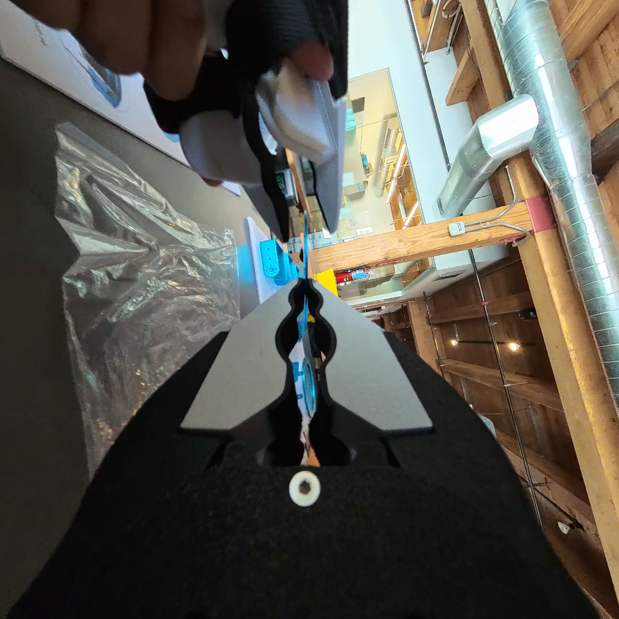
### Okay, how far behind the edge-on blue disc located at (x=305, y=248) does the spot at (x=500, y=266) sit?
3.929 meters

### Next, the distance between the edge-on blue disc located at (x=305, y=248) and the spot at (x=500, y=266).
4.997 meters

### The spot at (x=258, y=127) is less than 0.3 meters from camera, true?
yes

